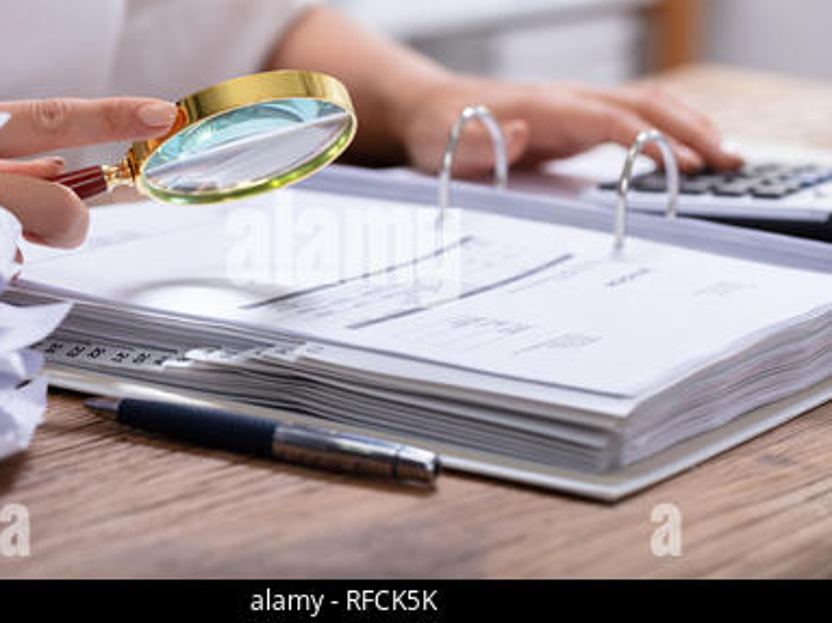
Distance from camera: which is greater, the black pen or point (311, 55)? Reply in plain English.
Answer:
Out of the black pen and point (311, 55), the one further from the camera is point (311, 55).
how far the black pen seen at (272, 437) from the magnifying glass seen at (235, 142)
Give it in mm. No need to be exact. Reply in plain English.
Answer:
Measured in 3D, the distance from the black pen seen at (272, 437) to the magnifying glass seen at (235, 142) is 146 millimeters.
What is the Euclidean distance between the metal binder ring seen at (628, 176) and point (437, 113) in mm? No need to be exact. Reply in plain English.
Answer:
The segment joining the metal binder ring seen at (628, 176) and point (437, 113) has a length of 282 millimeters.
Tell me which of the magnifying glass and point (437, 113) sits nearer to the lens. Reply in plain English.
Answer:
For the magnifying glass versus point (437, 113), closer to the camera is the magnifying glass.
